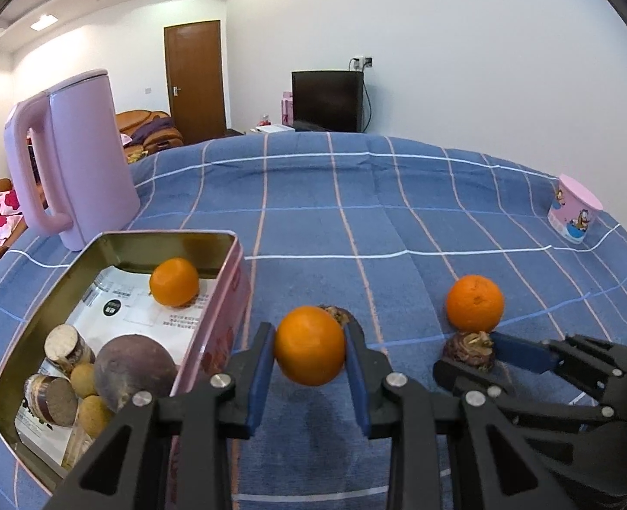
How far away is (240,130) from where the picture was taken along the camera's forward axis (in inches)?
138.10

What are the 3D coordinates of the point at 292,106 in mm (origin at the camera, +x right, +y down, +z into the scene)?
(-169, -1210, 1913)

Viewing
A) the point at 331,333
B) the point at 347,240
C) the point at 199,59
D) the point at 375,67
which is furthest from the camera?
the point at 199,59

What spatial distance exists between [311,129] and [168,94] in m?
2.78

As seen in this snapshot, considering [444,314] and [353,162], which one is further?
[353,162]

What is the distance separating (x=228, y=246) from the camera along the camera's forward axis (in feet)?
0.60

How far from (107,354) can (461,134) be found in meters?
1.40

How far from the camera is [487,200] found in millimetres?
335

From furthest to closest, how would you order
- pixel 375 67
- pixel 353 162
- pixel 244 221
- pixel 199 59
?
1. pixel 199 59
2. pixel 375 67
3. pixel 353 162
4. pixel 244 221

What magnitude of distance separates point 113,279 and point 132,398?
19.0cm

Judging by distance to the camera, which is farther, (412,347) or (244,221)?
(244,221)

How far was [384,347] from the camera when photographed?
15.9 centimetres

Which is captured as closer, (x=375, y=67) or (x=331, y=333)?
(x=331, y=333)

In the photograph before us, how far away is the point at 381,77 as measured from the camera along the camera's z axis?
1.28 meters

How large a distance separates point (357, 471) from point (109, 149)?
384mm

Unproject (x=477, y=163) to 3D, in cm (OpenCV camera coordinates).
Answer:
(25.9, -14.6, 34.2)

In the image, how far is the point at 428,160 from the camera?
33.7 centimetres

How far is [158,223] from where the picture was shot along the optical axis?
0.28 meters

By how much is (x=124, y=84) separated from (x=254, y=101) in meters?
2.03

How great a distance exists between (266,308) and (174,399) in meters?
0.12

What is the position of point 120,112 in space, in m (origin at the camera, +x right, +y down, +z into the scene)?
(-2.721, -2.058, 2.611)

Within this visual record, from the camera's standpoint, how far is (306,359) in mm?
102

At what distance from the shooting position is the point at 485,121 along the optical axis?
894 mm
